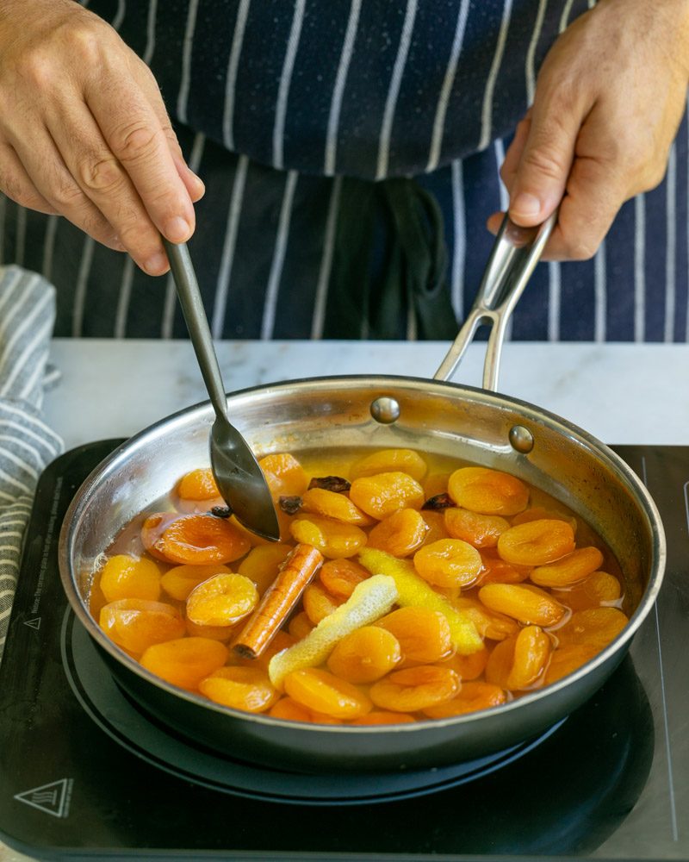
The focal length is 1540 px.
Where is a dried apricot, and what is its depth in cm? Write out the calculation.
Position in the image: (200, 540)
Edge pixels: (142, 537), (250, 543)
Size in pixels = sqrt((250 - 142)^2 + (543 - 537)^2) = 108 px
Real size ≈ 4.9 cm
Distance from the camera = focal length * real size / size in pixels = 1540 * 4.9 / 108 = 69.9 cm
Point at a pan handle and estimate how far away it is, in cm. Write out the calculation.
Position in the image: (499, 294)
Edge pixels: (447, 378), (555, 209)
Size in pixels = sqrt((555 - 447)^2 + (378 - 209)^2) = 201 px
Real size ≈ 10.1 cm
Distance from the camera = focal length * real size / size in pixels = 1540 * 10.1 / 201 = 77.4 cm
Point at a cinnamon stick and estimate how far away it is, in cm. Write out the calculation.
Position in the image: (278, 601)
Edge pixels: (242, 657), (313, 547)
Size in pixels = sqrt((313 - 242)^2 + (657 - 547)^2) = 131 px
Real size ≈ 5.6 cm
Distance from the camera = focal length * real size / size in pixels = 1540 * 5.6 / 131 = 65.8 cm
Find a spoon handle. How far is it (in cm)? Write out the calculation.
Position in the image: (197, 323)
Edge pixels: (171, 242), (223, 416)
Size in pixels = sqrt((223 - 171)^2 + (416 - 242)^2) = 182 px
Real size ≈ 7.9 cm
Distance from the camera = focal length * real size / size in pixels = 1540 * 7.9 / 182 = 66.8 cm
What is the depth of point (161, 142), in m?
0.655
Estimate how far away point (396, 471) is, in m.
0.749
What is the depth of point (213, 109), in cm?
91.7
